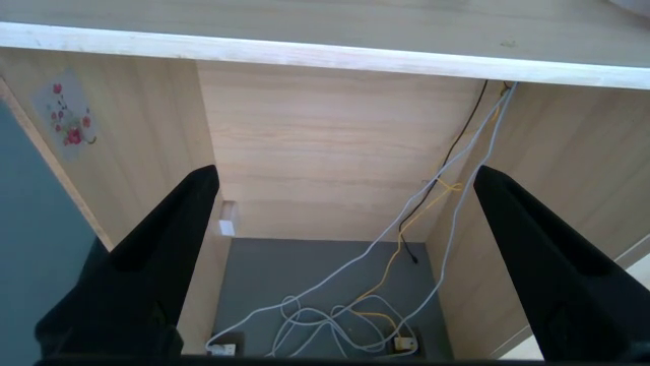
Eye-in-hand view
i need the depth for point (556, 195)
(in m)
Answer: 0.690 meters
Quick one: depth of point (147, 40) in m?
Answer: 0.240 meters
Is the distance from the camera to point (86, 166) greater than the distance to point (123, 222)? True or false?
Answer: false
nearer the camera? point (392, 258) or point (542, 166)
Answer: point (542, 166)
